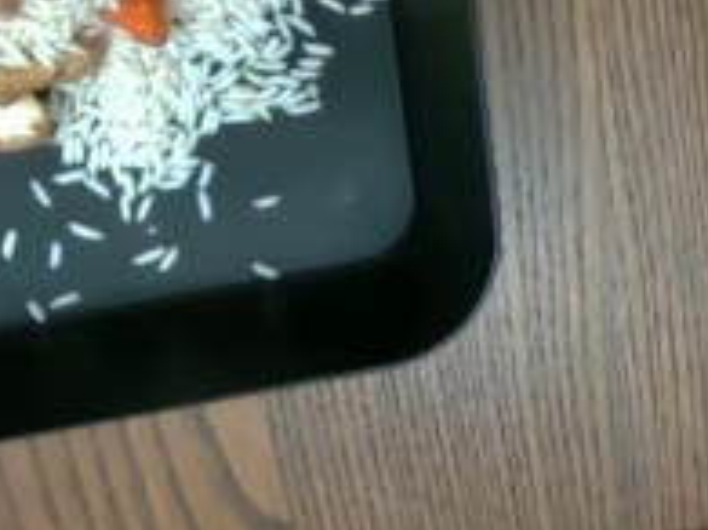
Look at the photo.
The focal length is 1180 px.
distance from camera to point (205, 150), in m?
0.26 metres.
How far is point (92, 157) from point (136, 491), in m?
0.08 metres.
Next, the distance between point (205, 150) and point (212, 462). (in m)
0.08 metres.
